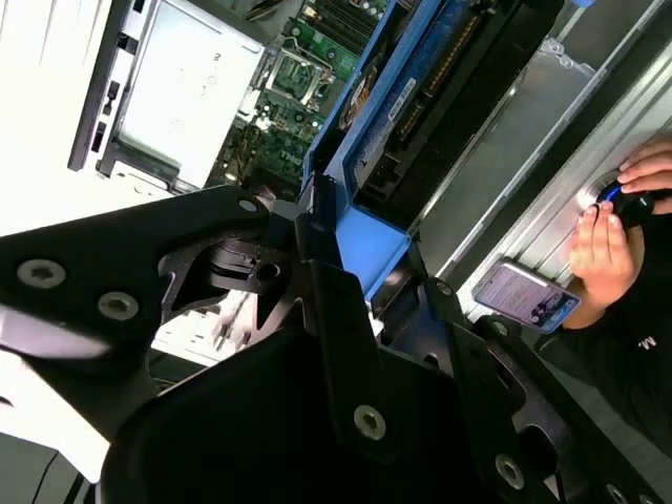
Input: Work out how far the point at [103, 313] is from the camera's viewpoint.
Output: ~6.4 cm
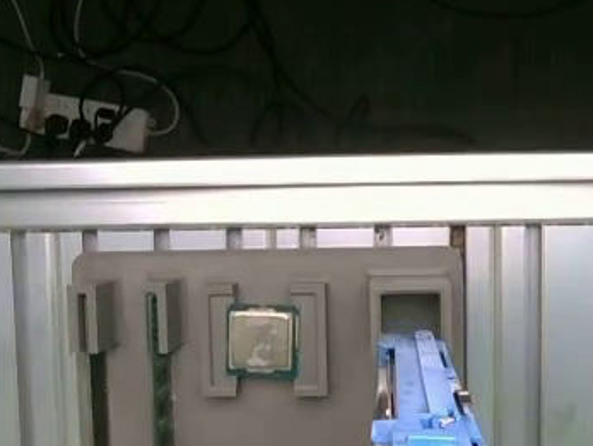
Input: Work out how far the point at [475, 221] is from the camera's viewpoint.
Output: ~34.8 cm
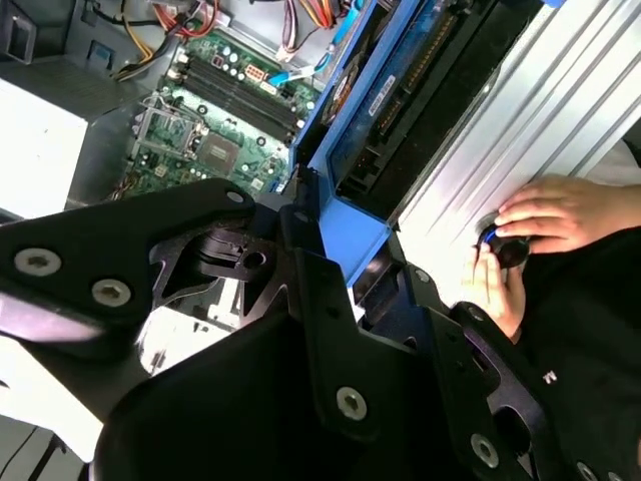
Input: Work out how far the point at [20, 336] is from the camera's viewpoint.
Output: ~6.1 cm
